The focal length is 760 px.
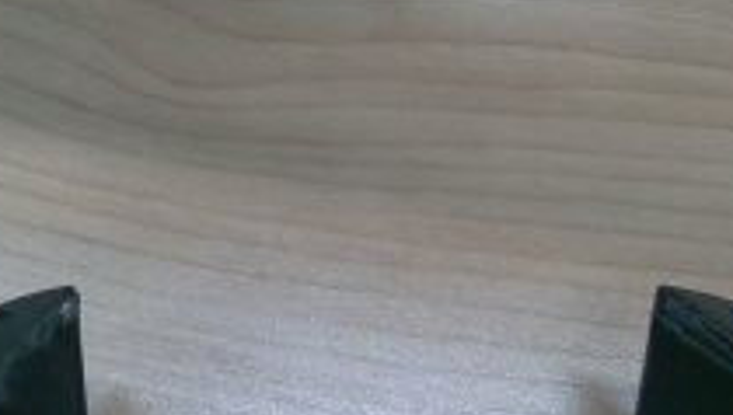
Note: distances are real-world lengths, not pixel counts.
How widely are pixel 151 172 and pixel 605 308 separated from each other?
76 mm

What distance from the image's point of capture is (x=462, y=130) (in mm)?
136

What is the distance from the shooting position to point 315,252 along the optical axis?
0.120 metres

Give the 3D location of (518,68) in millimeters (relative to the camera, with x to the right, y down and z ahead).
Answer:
(27, -25, 146)

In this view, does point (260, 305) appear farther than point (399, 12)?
No

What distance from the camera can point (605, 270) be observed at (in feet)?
0.401

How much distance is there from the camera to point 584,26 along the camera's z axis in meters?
0.154

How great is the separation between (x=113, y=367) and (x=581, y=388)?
0.222 ft

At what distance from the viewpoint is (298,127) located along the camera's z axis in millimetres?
134

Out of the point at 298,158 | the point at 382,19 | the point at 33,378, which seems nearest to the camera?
the point at 33,378

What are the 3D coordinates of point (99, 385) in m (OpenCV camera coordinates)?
(-0.039, 0.026, 0.104)

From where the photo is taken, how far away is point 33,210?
0.120m

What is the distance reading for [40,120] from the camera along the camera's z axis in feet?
0.430

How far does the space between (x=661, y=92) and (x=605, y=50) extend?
1.3cm

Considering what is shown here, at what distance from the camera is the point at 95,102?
13.4 cm

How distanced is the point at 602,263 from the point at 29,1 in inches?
4.60

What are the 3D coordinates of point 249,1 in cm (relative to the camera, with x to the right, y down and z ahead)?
(-2.3, -4.0, 15.2)

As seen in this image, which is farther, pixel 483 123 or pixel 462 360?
pixel 483 123

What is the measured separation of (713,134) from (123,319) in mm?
105

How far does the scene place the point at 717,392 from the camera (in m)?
0.078

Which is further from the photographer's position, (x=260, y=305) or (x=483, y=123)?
(x=483, y=123)

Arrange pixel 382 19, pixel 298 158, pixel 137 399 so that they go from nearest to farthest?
pixel 137 399
pixel 298 158
pixel 382 19

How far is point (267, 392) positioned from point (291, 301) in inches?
0.60
